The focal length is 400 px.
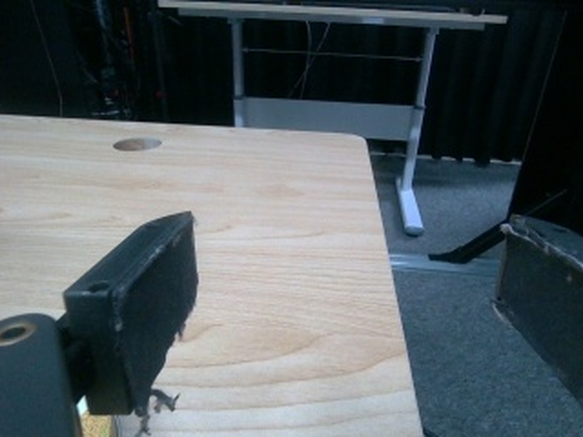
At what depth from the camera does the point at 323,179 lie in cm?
36.1

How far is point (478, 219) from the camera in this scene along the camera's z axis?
1561 mm

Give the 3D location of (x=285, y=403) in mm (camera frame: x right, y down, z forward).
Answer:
(-2, 73, 156)

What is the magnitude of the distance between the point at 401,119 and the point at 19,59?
4.454 ft

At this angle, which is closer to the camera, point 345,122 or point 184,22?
point 345,122

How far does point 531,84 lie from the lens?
196.6cm

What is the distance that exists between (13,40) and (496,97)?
2.065 m

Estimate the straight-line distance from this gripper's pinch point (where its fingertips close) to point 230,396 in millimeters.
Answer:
88

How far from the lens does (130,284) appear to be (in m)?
0.068

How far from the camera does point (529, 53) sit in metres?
1.903

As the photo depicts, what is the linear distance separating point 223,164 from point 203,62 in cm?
177.0

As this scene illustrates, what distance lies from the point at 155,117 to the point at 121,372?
2084 mm

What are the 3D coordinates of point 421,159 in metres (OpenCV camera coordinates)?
(0.730, -0.331, 2.186)

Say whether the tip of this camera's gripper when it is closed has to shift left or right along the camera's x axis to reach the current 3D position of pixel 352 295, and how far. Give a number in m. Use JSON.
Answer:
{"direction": "right", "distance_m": 0.020}

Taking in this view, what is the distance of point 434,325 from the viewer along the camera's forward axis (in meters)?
1.031

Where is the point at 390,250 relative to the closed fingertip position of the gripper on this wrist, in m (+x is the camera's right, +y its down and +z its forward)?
(0.329, 0.103, 1.239)

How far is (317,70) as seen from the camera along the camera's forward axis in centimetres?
196.3

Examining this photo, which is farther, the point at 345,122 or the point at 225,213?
the point at 345,122

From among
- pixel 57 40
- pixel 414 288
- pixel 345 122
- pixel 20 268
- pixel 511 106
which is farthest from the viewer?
pixel 511 106

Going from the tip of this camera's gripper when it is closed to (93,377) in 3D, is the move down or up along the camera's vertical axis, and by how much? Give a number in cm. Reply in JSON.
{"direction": "down", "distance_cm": 2.0}

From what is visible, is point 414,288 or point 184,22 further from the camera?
point 184,22

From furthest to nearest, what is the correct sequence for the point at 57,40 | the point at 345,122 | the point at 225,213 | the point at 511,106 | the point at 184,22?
the point at 511,106 > the point at 184,22 > the point at 345,122 > the point at 57,40 > the point at 225,213

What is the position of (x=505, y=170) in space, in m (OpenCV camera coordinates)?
(1.151, -0.260, 2.075)

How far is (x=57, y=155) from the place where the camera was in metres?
0.399

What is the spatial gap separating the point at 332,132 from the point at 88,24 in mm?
1143

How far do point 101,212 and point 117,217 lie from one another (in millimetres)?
17

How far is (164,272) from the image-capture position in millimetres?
82
